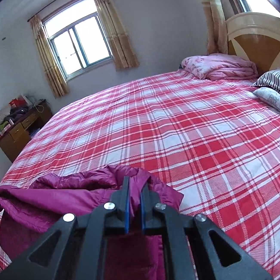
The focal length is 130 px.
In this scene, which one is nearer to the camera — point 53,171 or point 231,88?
point 53,171

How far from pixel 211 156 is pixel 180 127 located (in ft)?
0.472

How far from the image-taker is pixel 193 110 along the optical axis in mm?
437

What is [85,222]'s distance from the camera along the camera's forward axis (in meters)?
0.060

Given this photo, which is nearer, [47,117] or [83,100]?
[83,100]

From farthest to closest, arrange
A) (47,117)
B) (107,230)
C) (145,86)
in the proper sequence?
(47,117) > (145,86) > (107,230)

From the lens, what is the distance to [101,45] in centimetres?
168.8

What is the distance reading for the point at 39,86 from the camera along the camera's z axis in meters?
1.836

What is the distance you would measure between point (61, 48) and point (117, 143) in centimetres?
242.4

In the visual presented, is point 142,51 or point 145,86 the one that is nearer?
point 145,86

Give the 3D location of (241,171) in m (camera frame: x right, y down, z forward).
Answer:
(0.202, 0.059, 0.200)

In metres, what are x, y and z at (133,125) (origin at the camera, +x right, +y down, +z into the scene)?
(-0.023, -0.050, 0.457)

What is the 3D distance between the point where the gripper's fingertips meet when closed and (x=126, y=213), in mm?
58

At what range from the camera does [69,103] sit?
6.902 ft

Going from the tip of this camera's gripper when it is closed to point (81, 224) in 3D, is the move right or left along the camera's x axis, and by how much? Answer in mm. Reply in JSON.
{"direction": "left", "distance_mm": 28}

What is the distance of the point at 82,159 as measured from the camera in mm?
392

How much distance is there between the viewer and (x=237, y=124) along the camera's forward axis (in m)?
0.314

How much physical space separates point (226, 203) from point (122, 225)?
0.195 meters

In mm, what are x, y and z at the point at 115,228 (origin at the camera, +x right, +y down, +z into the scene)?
(-13, 48, 59)

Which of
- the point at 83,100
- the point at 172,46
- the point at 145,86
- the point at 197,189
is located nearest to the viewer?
the point at 197,189

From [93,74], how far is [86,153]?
1.934 m

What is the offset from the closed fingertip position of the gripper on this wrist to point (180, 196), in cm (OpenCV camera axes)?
(6.9, 4.5, 5.8)

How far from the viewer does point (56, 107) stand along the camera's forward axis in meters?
2.126

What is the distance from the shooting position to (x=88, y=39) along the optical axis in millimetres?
1594

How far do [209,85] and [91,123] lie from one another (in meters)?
0.655

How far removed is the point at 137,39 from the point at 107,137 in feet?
6.147

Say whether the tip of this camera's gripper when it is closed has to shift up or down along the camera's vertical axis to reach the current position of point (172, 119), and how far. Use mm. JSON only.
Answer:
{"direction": "up", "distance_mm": 113}
